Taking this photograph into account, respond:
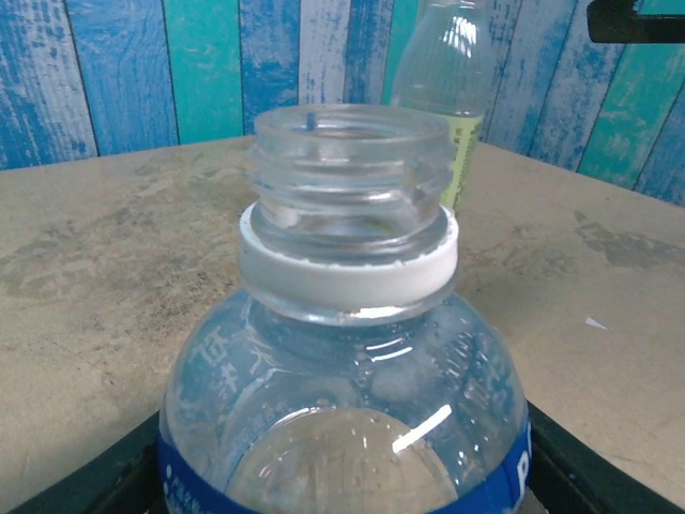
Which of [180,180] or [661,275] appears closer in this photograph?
[661,275]

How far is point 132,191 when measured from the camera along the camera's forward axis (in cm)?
38.9

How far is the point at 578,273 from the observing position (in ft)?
1.129

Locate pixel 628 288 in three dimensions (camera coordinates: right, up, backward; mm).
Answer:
(227, -25, -330)

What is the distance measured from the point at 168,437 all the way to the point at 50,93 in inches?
18.97

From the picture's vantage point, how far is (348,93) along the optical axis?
2.268 feet

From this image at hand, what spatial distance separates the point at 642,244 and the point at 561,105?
312 mm

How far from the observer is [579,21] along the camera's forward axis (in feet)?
1.895

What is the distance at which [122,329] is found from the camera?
236mm

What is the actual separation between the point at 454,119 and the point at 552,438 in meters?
0.225

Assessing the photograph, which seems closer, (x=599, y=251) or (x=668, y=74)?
(x=599, y=251)

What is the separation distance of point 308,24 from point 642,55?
44.6cm

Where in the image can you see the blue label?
(496, 488)

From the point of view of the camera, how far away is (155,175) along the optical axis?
42.6 centimetres

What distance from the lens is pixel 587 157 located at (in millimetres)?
622

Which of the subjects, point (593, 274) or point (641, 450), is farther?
point (593, 274)

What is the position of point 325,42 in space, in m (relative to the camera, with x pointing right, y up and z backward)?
(-0.028, 0.320, -0.619)

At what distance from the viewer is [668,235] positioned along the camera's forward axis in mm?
430
